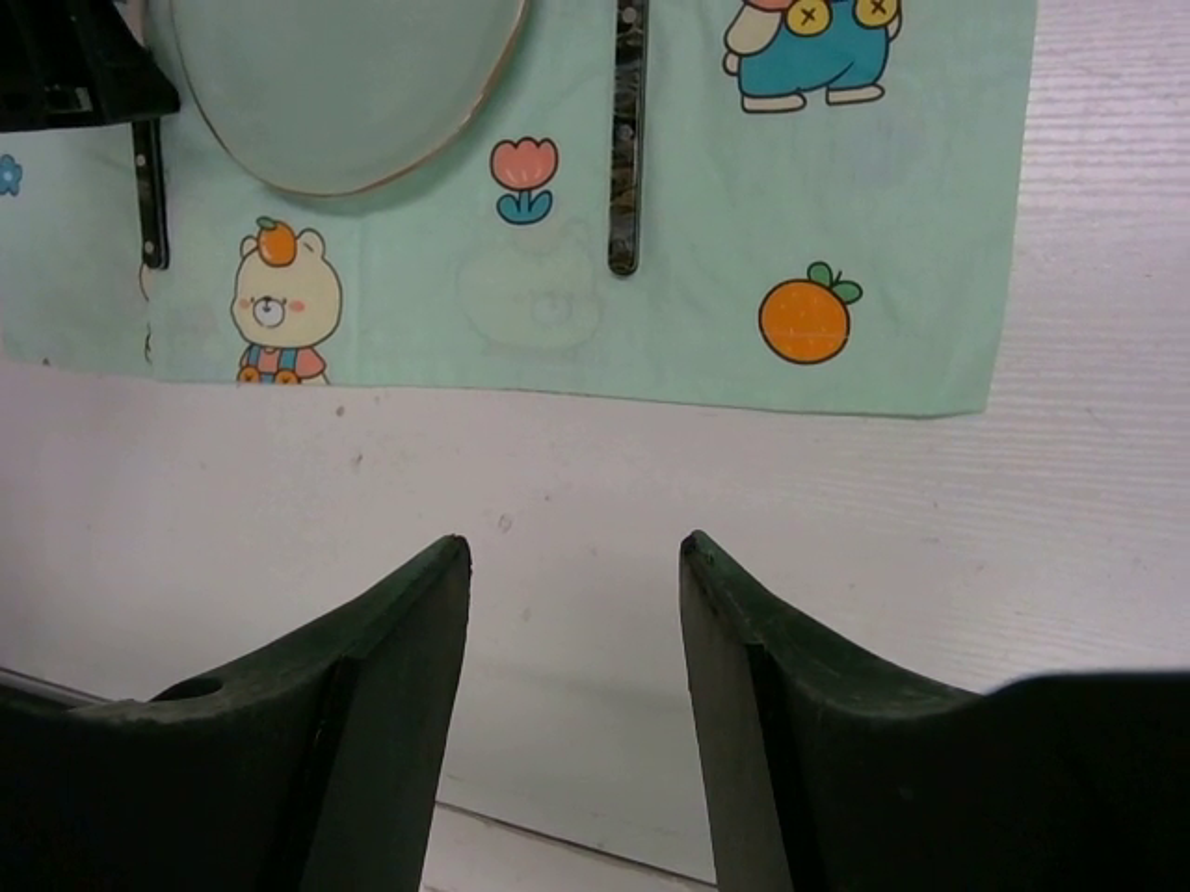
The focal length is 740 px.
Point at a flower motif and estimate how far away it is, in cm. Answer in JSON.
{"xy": [527, 162], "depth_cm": 32.6}
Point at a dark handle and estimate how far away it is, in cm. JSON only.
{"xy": [145, 194], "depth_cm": 39.9}
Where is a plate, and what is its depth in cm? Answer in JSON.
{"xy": [328, 97], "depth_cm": 35.4}
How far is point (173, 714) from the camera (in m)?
0.060
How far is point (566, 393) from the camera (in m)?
0.335
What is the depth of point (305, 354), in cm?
38.3
